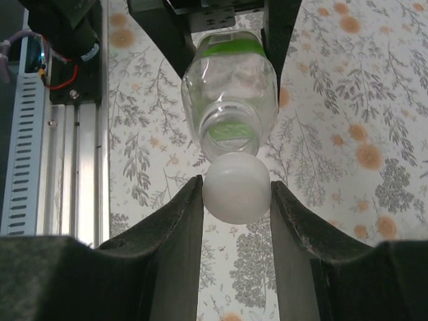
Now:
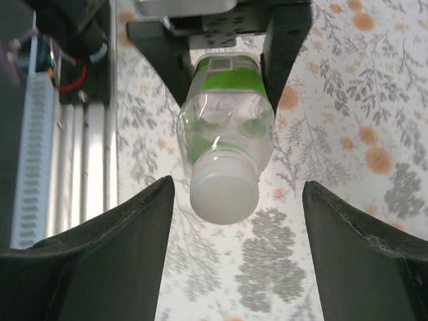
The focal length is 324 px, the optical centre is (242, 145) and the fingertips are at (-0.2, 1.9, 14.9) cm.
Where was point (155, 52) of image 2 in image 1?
[157, 24]
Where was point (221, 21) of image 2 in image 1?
out of view
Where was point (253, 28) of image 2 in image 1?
out of view
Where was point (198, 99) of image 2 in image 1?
[200, 64]
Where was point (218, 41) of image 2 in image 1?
[218, 19]
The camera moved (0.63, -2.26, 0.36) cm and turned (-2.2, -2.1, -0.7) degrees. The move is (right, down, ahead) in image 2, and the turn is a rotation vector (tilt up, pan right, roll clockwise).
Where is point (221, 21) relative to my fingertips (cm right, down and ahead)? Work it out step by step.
Same point in image 1: out of view, so can't triangulate
Depth by eye ≈ 20.0 cm
Right of the camera = (x − centre x) × depth ÷ focal length = (221 − 242) × 20.0 ÷ 324 = -1.3 cm
Down from the camera = (y − centre y) × depth ÷ focal length = (21 − 145) × 20.0 ÷ 324 = -7.7 cm
Offset = (right, down, depth) − fingertips = (-1.3, -7.7, 20.0) − (-0.2, 1.9, 14.9) = (-1.1, -9.6, 5.1) cm
Between the fingers? no
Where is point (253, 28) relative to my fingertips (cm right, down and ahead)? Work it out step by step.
Same point in image 1: out of view, so can't triangulate
Depth by eye ≈ 21.4 cm
Right of the camera = (x − centre x) × depth ÷ focal length = (253 − 242) × 21.4 ÷ 324 = 0.7 cm
Down from the camera = (y − centre y) × depth ÷ focal length = (28 − 145) × 21.4 ÷ 324 = -7.7 cm
Offset = (right, down, depth) − fingertips = (0.7, -7.7, 21.4) − (-0.2, 1.9, 14.9) = (0.9, -9.6, 6.5) cm
Between the fingers? no
